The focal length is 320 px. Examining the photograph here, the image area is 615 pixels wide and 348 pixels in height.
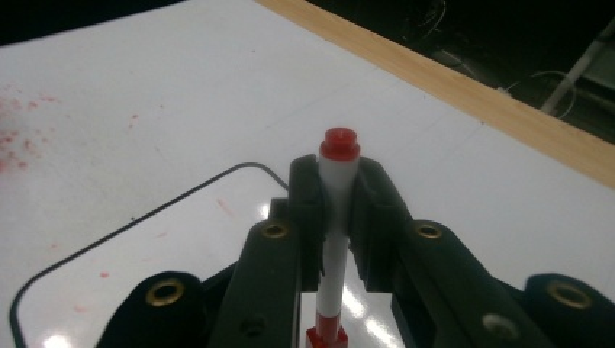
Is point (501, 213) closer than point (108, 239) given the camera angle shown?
No

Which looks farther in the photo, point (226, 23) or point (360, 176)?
point (226, 23)

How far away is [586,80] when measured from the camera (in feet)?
3.967

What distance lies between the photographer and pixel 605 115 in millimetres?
1247

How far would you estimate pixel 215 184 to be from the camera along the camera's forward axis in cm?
21.7

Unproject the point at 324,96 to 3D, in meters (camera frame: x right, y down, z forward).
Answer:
(0.016, -0.073, 0.298)

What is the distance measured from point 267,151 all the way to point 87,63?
0.224 m

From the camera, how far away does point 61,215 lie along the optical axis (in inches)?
7.84

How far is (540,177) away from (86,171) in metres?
0.339

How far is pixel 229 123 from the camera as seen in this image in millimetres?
266

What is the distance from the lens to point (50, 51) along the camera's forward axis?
1.067 feet

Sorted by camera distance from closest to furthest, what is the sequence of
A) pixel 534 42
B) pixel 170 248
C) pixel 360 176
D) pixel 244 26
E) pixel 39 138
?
1. pixel 360 176
2. pixel 170 248
3. pixel 39 138
4. pixel 244 26
5. pixel 534 42

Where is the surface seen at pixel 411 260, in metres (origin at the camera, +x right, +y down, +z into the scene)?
(0.022, 0.018, 0.066)

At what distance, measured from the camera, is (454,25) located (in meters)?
1.617

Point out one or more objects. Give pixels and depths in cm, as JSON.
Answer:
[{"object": "whiteboard", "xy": [182, 239], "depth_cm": 18.8}, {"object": "marker", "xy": [335, 218], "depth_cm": 9.5}]

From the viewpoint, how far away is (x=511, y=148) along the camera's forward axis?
0.263 m

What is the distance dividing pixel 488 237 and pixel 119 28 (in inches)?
16.92

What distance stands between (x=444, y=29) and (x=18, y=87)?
1841 mm
